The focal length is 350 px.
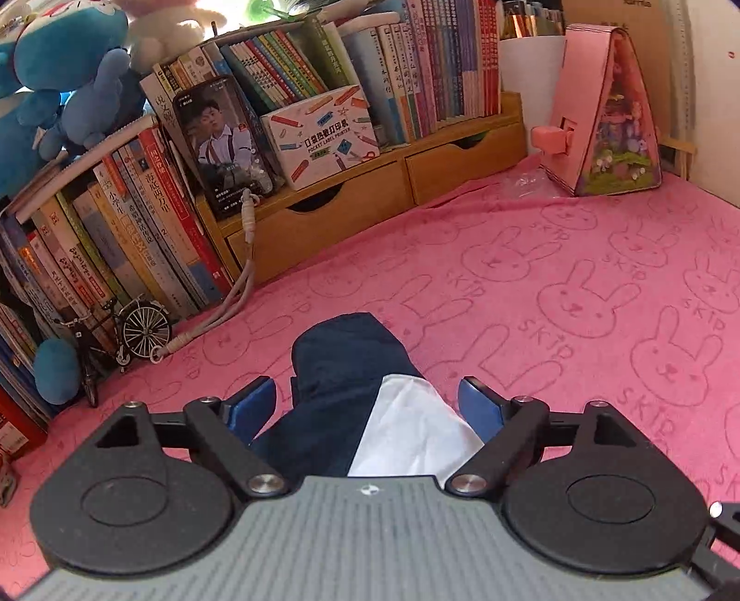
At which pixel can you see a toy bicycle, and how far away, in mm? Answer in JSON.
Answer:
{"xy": [120, 342], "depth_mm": 324}

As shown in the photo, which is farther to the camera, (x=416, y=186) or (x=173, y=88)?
(x=416, y=186)

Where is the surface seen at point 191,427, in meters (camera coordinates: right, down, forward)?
(-0.048, 0.034, 0.079)

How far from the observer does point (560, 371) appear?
219 millimetres

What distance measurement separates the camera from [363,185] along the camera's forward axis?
1.319 feet

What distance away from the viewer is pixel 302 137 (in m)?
0.346

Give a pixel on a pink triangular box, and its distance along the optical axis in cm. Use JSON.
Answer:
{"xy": [606, 116], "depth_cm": 32.2}

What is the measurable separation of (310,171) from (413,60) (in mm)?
211

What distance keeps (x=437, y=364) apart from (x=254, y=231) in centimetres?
22.9

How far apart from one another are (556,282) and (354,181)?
252 mm

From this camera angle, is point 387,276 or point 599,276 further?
point 387,276

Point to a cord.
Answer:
(231, 296)

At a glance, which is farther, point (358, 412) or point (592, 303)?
point (592, 303)

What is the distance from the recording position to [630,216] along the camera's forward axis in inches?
13.14

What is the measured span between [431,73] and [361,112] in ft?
0.475

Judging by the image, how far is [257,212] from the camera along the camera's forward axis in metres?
0.358

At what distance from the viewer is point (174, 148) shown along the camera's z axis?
0.313 m

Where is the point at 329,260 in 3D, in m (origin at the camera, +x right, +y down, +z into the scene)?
(-0.045, -0.046, 0.397)

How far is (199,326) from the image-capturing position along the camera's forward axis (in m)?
0.360

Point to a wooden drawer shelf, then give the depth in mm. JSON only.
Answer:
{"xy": [370, 199], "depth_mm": 414}

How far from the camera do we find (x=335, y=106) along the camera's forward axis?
1.129 feet
